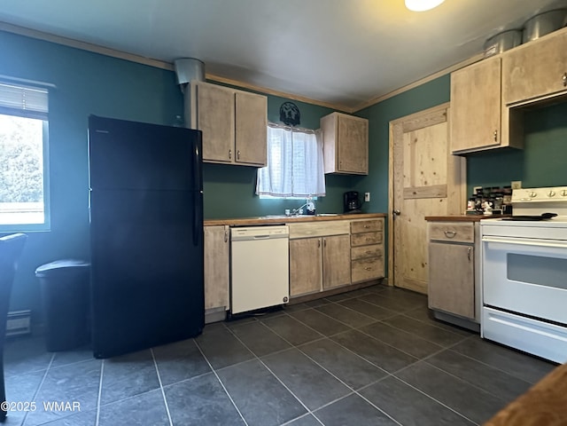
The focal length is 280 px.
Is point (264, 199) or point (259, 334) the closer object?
point (259, 334)

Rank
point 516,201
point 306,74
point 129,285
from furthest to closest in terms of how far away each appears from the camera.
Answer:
1. point 306,74
2. point 516,201
3. point 129,285

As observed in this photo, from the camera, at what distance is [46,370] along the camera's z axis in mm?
1837

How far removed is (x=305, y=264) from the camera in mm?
3041

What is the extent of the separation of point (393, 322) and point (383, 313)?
22 cm

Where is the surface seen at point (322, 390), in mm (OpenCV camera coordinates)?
(219, 1004, 1610)

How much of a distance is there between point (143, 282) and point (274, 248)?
46.5 inches

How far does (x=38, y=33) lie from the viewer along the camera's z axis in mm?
2346

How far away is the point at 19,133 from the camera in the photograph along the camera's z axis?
239 cm

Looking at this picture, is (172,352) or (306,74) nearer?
(172,352)

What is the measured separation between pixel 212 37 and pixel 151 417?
2750 millimetres

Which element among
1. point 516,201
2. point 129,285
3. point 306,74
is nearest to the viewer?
point 129,285

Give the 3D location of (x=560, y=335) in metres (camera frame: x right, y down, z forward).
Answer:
(1.74, 0.77, 1.79)

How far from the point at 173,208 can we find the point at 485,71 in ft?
9.37

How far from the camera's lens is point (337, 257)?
3.30 meters

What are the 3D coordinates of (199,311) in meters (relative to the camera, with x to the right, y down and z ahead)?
(-0.68, 0.79, 2.29)

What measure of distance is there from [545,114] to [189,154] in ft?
9.73

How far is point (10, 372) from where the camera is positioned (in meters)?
1.81

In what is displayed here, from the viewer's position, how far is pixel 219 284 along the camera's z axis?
2.55 m

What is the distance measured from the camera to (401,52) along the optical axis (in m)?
2.75

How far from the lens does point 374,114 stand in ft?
12.9

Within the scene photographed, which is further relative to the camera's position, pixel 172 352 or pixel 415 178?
pixel 415 178

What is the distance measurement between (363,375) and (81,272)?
213 centimetres
